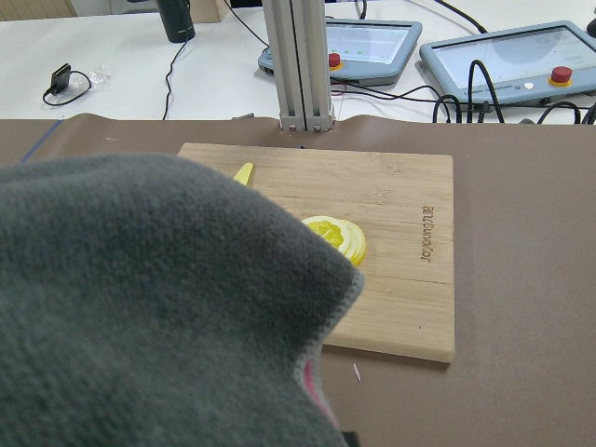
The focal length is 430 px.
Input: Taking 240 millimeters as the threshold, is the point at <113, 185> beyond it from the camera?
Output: no
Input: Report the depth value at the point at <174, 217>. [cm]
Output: 12.6 centimeters
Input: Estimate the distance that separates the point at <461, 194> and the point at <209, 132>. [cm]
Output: 33.7 centimeters
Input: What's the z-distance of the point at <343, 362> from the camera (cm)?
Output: 34.4 centimeters
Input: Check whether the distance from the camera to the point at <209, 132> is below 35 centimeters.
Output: no
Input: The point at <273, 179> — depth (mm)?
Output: 484 millimeters
